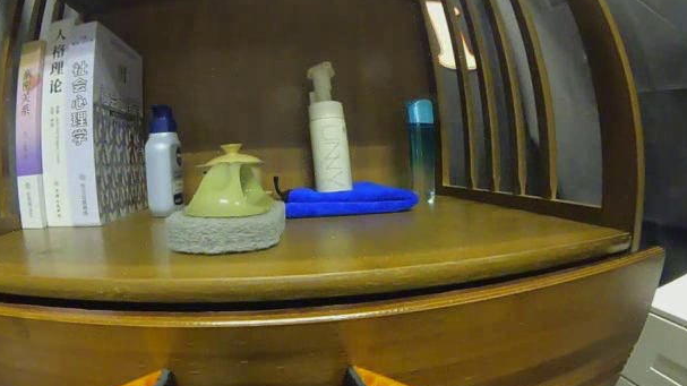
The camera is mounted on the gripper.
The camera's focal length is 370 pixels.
range to the slim teal bottle at column 421, row 148: 0.46 m
depth to the blue cap at column 164, row 120: 0.36 m
farther item, the folded blue cloth at column 351, row 197 vs the countertop at column 430, row 249: the folded blue cloth
closest to lens, the wooden cabinet at column 259, row 341 or the tall white pump bottle at column 329, row 129: the wooden cabinet
farther one between the surface at column 119, row 93 and the surface at column 88, row 283: the surface at column 119, row 93
distance between the blue cap at column 164, row 120 and the wooden cabinet at column 259, row 341: 0.32 m
camera proximity the surface at column 256, row 369 vs the surface at column 111, row 183: the surface at column 256, row 369
